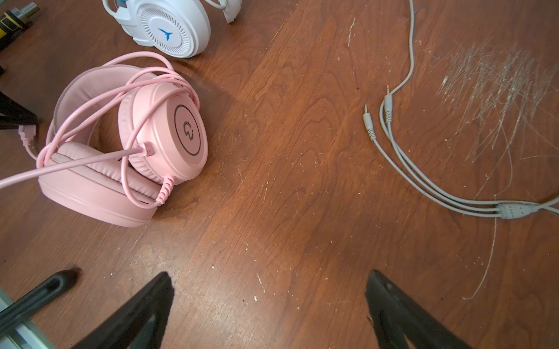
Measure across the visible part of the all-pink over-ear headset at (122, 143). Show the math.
Actual size ~ 16.5 cm
Endpoints: (75, 211), (174, 71)
Apparent size = sqrt((174 - 75)**2 + (211 - 71)**2) = 171 px
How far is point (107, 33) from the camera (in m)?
0.339
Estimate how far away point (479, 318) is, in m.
0.194
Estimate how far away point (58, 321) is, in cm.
22.5
